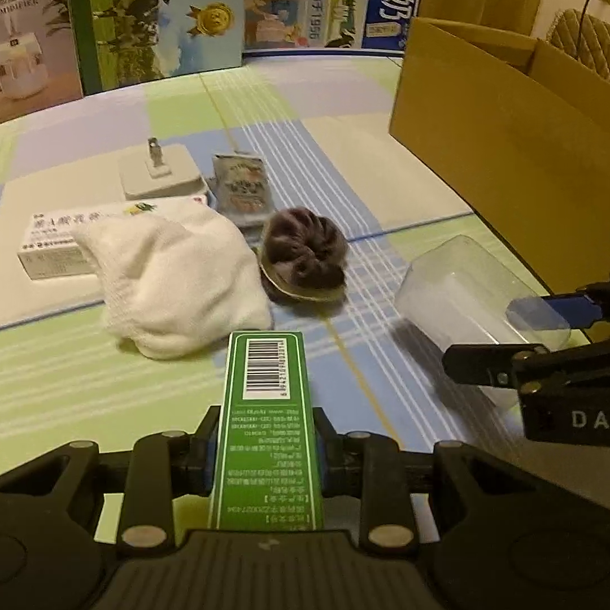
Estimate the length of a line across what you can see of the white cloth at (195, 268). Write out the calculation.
Real span ~ 8.4 cm
Opposite edges: (104, 300), (250, 250)
Span in pixels = sqrt((250 - 104)**2 + (300 - 250)**2) = 154 px
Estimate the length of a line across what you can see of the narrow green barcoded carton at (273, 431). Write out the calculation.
Real span ~ 2.8 cm
Opposite edges: (218, 431), (313, 431)
Span in pixels = 313 - 218 = 95 px
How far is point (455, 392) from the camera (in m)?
0.22
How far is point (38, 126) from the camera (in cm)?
37.6
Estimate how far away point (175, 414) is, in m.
0.21
